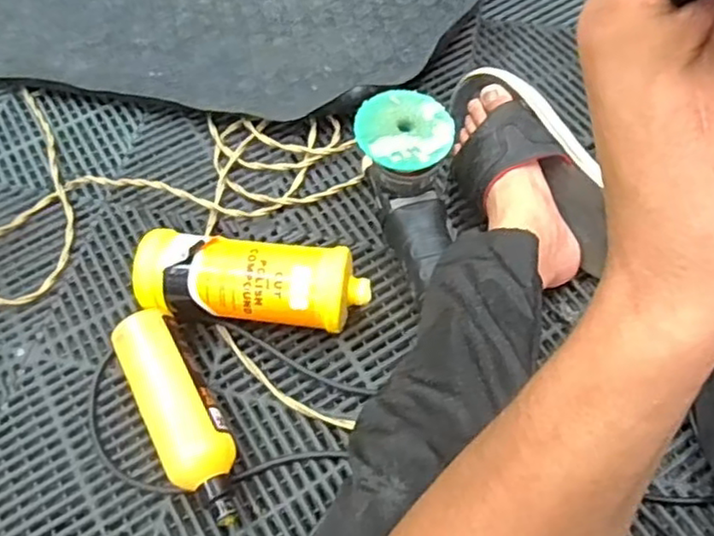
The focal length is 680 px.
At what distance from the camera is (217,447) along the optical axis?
608 mm

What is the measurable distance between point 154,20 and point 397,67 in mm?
359

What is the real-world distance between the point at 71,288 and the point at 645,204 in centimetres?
68.9

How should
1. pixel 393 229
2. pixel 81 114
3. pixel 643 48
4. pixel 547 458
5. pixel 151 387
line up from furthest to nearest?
1. pixel 81 114
2. pixel 393 229
3. pixel 151 387
4. pixel 547 458
5. pixel 643 48

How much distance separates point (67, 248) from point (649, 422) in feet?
2.308

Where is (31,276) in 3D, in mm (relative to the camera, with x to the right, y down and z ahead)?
(-370, 10, 770)

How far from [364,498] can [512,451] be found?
0.613 feet

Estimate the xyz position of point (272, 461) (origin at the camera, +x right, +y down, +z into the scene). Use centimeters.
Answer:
(-8.0, 18.3, 64.1)

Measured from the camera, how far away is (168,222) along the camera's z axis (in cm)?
78.9

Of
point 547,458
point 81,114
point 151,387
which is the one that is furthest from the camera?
point 81,114

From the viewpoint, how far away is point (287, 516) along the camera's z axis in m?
0.616

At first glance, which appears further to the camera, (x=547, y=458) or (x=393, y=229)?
(x=393, y=229)

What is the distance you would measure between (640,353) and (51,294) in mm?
696

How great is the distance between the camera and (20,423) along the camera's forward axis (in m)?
0.679

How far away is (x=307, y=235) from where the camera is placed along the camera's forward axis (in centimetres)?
76.7

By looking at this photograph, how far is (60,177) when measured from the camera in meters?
0.819

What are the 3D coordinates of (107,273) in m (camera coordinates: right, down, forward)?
(-0.279, 0.006, 0.758)

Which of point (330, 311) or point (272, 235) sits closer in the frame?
point (330, 311)

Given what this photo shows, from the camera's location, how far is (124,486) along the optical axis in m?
0.639

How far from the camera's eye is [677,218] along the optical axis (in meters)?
0.171

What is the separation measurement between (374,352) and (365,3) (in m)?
0.525

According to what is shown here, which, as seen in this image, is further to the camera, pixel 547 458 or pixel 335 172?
pixel 335 172

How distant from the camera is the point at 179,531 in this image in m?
0.613
